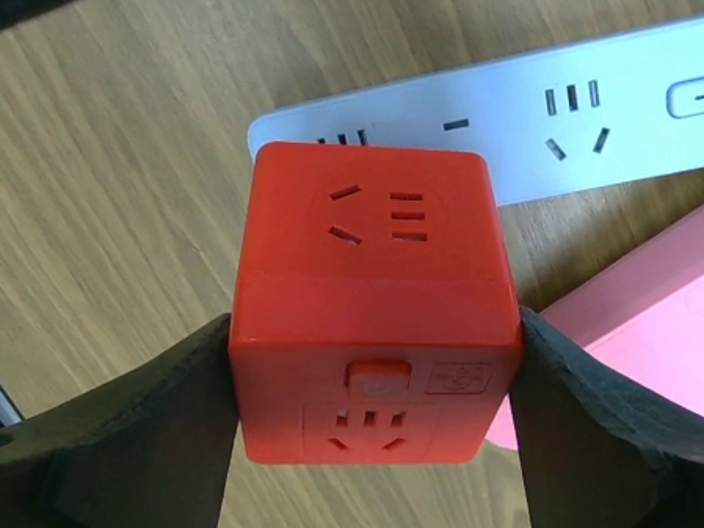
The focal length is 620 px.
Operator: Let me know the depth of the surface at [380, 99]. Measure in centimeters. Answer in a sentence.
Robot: The camera depth at the surface at [380, 99] is 18.4 cm.
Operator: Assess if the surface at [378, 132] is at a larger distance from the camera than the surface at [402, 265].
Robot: Yes
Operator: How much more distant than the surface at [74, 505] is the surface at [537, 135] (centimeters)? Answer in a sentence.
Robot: Compared with the surface at [74, 505], the surface at [537, 135] is farther from the lens by 11.0 cm.
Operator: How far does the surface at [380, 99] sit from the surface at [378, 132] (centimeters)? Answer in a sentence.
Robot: The distance separating the surface at [378, 132] and the surface at [380, 99] is roughly 1.0 cm.
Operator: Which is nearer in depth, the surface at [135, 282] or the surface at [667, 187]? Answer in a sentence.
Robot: Checking the surface at [135, 282] against the surface at [667, 187], the one with less depth is the surface at [667, 187].
